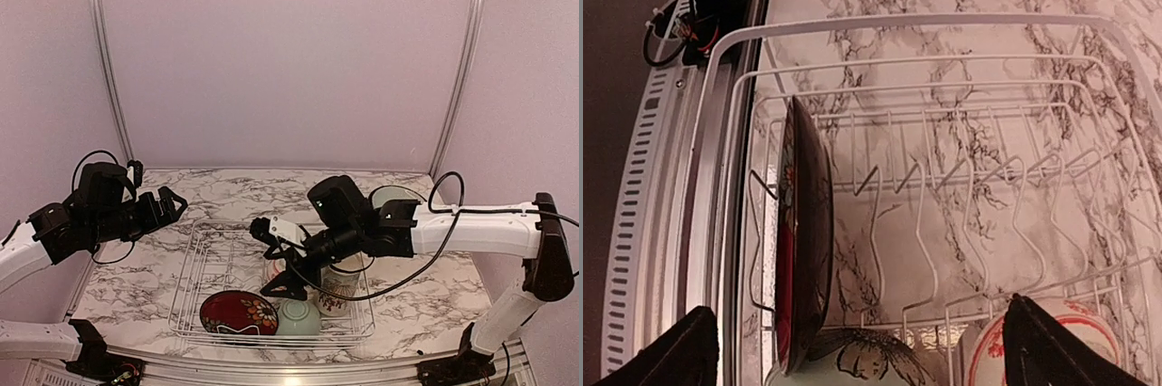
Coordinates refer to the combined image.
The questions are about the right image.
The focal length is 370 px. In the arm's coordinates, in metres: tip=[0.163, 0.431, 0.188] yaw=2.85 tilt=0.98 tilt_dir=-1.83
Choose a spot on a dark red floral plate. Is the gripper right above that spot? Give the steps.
Dark red floral plate: at (802, 241)
Where the gripper would land: (868, 333)
Offset right in the picture ≈ -0.021 m
Offset up in the picture ≈ 0.033 m
Picture right, in the arm's axes = (cos(yaw), sin(yaw)) = (cos(2.85), sin(2.85)) = (-0.958, 0.287)
Picture up, in the arm's axes = (-sin(yaw), cos(yaw)) = (-0.287, -0.958)
Move = offset right × picture right + offset up × picture up = -0.021 × (-0.958, 0.287) + 0.033 × (-0.287, -0.958) = (0.011, -0.038) m
Target = tip + move = (0.163, 0.431) + (0.011, -0.038) = (0.174, 0.393) m
Distance to move = √(0.011² + (-0.038)²) = 0.040 m
Lined up (within 0.02 m)? 0.040 ≥ 0.02, so no
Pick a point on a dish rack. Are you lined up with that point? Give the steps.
Dish rack: at (927, 19)
Where the gripper would land: (868, 333)
Offset right in the picture ≈ 0.047 m
Offset up in the picture ≈ 0.187 m
Picture right, in the arm's axes = (cos(yaw), sin(yaw)) = (cos(2.85), sin(2.85)) = (-0.958, 0.287)
Picture up, in the arm's axes = (-sin(yaw), cos(yaw)) = (-0.287, -0.958)
Move = offset right × picture right + offset up × picture up = 0.047 × (-0.958, 0.287) + 0.187 × (-0.287, -0.958) = (-0.099, -0.166) m
Target = tip + move = (0.163, 0.431) + (-0.099, -0.166) = (0.064, 0.265) m
Distance to move = √((-0.099)² + (-0.166)²) = 0.193 m
Lined up (within 0.02 m)? 0.193 ≥ 0.02, so no
